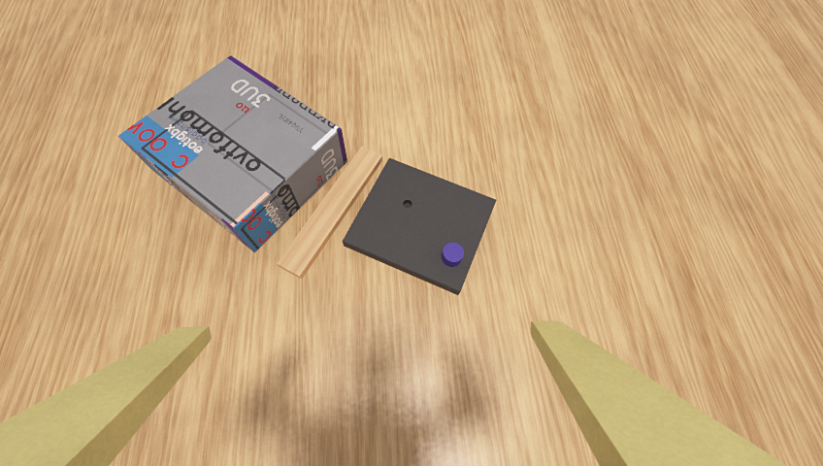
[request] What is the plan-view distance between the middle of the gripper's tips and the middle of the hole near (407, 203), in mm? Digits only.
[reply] 113
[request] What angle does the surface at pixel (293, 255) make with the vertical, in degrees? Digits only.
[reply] 90
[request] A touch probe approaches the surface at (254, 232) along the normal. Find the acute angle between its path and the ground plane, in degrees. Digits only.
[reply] 0
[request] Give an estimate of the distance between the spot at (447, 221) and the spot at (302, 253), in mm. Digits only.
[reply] 100
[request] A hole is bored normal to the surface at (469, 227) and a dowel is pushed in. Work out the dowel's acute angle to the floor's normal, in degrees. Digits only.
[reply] 0
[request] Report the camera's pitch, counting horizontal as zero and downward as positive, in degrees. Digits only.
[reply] 65
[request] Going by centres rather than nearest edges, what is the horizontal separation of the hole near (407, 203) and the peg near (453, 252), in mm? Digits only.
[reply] 49
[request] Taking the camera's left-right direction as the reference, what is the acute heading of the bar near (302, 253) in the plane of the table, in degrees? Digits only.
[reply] 62
